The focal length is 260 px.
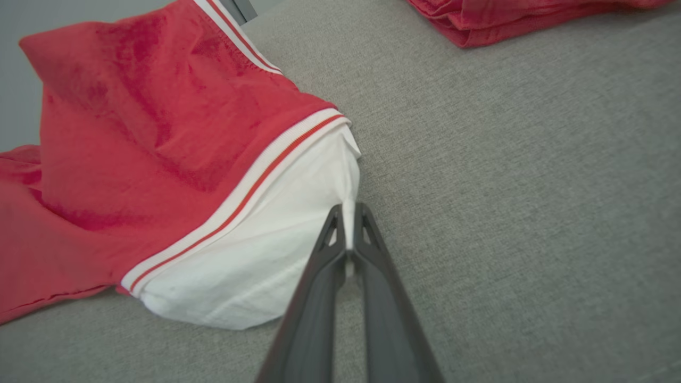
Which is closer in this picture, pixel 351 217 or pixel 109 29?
pixel 351 217

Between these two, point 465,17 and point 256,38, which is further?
point 256,38

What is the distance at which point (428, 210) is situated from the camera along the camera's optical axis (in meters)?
0.129

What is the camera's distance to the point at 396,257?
12.5cm

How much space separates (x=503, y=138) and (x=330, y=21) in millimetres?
197

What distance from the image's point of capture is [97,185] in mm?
175

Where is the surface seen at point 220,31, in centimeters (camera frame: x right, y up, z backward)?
(-8.8, 11.7, -19.1)

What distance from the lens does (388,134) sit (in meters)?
0.154

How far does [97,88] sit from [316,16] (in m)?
0.199

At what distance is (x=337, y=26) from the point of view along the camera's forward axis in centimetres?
23.4

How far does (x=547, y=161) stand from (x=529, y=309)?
0.067 meters

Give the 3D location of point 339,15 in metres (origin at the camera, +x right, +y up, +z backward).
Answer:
(0.000, 0.165, -0.245)

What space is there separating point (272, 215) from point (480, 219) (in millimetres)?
102

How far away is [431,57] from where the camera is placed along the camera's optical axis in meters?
0.172

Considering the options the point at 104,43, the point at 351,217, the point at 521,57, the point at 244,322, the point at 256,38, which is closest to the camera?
the point at 351,217

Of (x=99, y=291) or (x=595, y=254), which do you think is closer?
(x=595, y=254)

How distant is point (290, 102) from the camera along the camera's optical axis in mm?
165

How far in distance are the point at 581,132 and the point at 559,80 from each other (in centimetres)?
3.4

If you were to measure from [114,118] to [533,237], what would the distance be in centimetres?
25.5

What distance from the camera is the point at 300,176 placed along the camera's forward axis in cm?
14.2

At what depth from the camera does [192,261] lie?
126mm

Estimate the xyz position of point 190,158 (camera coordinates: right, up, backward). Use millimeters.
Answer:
(-91, 19, -160)

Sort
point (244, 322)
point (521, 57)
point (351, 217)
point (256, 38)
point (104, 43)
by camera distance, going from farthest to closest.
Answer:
1. point (256, 38)
2. point (104, 43)
3. point (521, 57)
4. point (244, 322)
5. point (351, 217)
